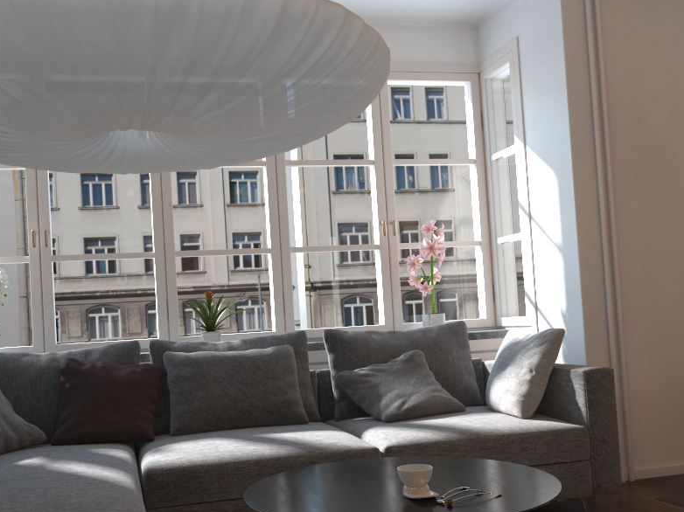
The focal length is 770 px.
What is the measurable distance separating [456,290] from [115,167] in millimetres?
52040

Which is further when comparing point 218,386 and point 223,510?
point 218,386

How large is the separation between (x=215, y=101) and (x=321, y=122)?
420 mm

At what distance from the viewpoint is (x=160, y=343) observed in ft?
12.6

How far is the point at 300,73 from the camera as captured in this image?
183cm

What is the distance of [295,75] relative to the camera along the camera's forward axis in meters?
1.83

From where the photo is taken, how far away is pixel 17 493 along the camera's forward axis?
236cm

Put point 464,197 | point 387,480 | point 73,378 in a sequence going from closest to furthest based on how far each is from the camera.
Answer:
point 387,480, point 73,378, point 464,197

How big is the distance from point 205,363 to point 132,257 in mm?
1034

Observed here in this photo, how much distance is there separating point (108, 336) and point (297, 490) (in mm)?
58585

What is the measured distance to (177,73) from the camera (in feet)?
5.55

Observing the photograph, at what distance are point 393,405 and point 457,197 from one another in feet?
169

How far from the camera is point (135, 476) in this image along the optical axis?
9.00ft

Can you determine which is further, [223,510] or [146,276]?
[146,276]

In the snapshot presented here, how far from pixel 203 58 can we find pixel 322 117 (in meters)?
0.55

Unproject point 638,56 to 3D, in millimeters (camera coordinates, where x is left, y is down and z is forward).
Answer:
(-1603, -1081, 4348)

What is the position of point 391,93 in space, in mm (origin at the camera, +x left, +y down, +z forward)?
(-3456, -11496, 55562)

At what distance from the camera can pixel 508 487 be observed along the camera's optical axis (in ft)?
6.57

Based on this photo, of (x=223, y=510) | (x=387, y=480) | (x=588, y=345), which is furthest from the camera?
(x=588, y=345)

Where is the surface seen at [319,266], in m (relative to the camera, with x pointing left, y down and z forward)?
(1.61, 0.73, 55.32)

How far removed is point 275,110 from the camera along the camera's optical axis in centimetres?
197

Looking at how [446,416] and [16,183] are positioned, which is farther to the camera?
[16,183]

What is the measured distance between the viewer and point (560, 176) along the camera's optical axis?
428 cm
